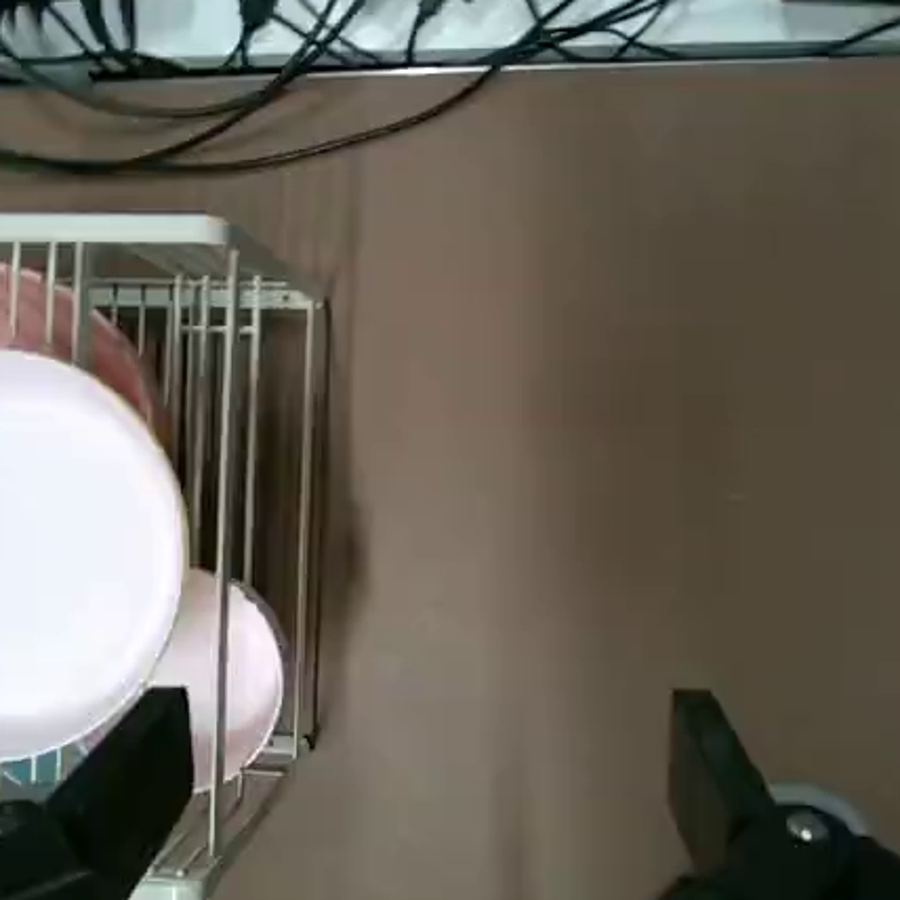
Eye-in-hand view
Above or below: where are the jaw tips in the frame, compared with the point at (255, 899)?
Above

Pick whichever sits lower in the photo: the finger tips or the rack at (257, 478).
The finger tips

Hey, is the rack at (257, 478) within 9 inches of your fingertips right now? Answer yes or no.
No

